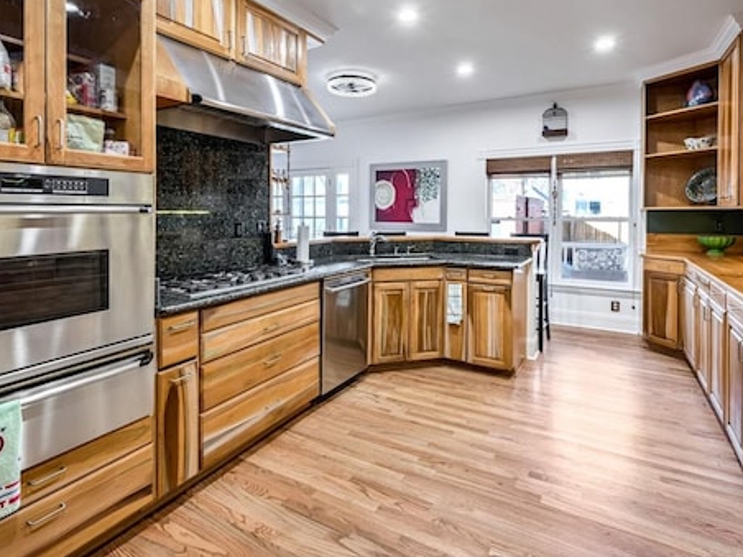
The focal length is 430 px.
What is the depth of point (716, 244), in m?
4.090
